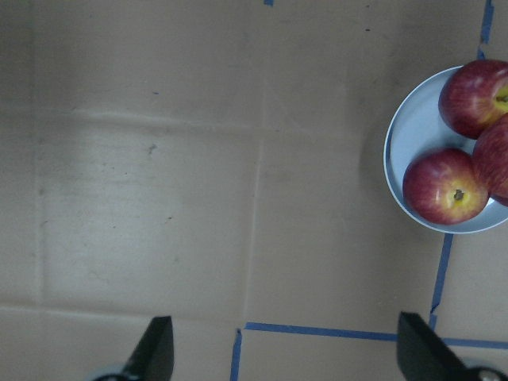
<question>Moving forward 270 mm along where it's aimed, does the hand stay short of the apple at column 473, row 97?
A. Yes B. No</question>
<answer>B</answer>
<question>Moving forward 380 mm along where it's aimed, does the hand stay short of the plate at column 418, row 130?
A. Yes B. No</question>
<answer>B</answer>
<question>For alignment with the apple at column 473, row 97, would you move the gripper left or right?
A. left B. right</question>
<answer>B</answer>
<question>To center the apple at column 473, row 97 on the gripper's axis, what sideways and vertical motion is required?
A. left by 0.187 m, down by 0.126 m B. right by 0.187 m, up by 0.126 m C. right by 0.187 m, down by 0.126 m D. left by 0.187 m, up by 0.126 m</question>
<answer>B</answer>
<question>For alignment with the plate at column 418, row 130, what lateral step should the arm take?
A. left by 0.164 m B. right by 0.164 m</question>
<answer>B</answer>
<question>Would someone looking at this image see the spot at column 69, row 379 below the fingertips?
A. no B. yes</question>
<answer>B</answer>
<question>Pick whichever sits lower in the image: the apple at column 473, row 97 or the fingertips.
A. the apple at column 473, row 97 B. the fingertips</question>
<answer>B</answer>
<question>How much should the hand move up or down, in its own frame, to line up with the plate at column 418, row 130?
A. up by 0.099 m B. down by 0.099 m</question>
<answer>A</answer>
